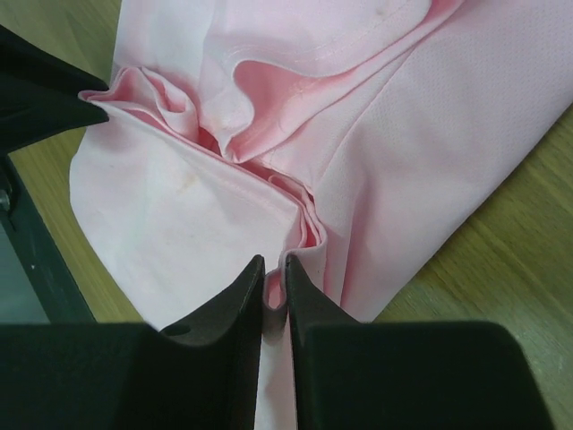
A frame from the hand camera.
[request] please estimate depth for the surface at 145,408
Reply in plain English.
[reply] 3.9 cm, roughly.
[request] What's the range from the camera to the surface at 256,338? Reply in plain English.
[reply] The camera is 11.0 cm from the surface at 256,338.
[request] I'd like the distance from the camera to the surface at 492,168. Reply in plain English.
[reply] Looks like 13.1 cm.
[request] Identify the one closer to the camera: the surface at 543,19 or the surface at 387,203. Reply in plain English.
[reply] The surface at 543,19 sits closer.
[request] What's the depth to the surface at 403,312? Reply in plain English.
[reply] It's 17.0 cm away.
